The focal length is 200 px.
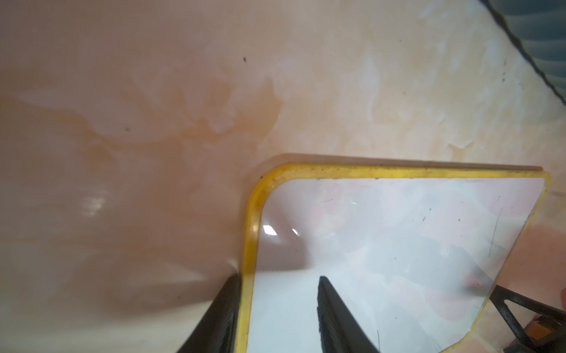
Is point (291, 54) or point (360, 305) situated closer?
point (291, 54)

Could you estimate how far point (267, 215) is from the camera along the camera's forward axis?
90 mm

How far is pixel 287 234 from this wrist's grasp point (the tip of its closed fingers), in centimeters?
2.3

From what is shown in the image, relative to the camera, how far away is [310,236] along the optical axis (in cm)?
10.4

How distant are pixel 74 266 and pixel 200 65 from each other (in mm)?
77

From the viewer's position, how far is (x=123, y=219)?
6.9cm

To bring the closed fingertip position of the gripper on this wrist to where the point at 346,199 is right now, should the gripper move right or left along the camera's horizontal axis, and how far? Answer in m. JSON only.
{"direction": "right", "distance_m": 0.035}

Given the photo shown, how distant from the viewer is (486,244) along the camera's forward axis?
0.621 feet

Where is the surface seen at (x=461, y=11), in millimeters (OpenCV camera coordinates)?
(87, -72, 95)

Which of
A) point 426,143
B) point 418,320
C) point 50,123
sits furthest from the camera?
point 418,320

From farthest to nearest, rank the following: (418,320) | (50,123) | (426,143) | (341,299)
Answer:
(418,320), (426,143), (341,299), (50,123)

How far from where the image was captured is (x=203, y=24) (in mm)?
60

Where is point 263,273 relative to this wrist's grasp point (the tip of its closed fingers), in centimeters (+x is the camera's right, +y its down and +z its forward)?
(-0.8, -0.3, 0.4)

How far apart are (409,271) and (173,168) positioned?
6.94 inches

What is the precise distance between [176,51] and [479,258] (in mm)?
288

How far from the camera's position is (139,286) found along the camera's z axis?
0.08 meters

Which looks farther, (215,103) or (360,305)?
(360,305)

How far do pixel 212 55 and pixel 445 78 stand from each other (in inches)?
4.58

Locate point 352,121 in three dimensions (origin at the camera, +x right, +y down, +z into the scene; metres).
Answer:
(0.033, -0.022, 0.091)

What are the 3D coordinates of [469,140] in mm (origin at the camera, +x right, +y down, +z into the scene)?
(123, -20, 128)

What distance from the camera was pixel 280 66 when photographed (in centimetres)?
7.2

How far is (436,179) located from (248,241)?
0.406ft

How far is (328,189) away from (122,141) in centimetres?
8.4

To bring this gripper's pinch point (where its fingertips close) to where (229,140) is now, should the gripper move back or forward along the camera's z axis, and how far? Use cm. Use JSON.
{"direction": "back", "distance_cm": 2.2}

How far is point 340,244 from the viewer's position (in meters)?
0.11

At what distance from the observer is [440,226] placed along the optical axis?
5.83 inches
